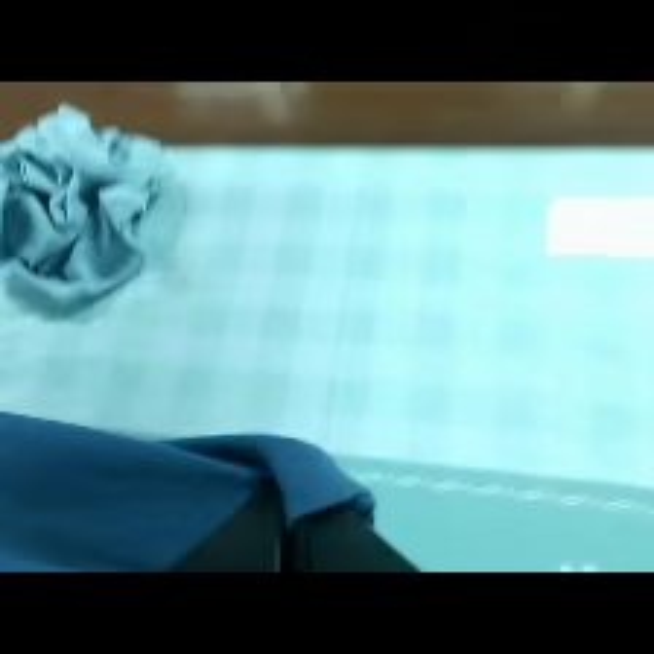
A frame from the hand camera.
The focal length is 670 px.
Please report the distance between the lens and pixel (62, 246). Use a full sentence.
The camera is separated from pixel (62, 246) by 74 cm.
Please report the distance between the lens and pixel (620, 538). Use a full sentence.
The camera is separated from pixel (620, 538) by 56 cm.
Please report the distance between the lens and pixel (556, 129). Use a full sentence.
The camera is separated from pixel (556, 129) by 74 cm.
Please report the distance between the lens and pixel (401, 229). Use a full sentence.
The camera is separated from pixel (401, 229) by 72 cm.
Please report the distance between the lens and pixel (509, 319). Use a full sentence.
The camera is separated from pixel (509, 319) by 66 cm.
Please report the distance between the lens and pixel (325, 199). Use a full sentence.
The camera is separated from pixel (325, 199) by 76 cm.
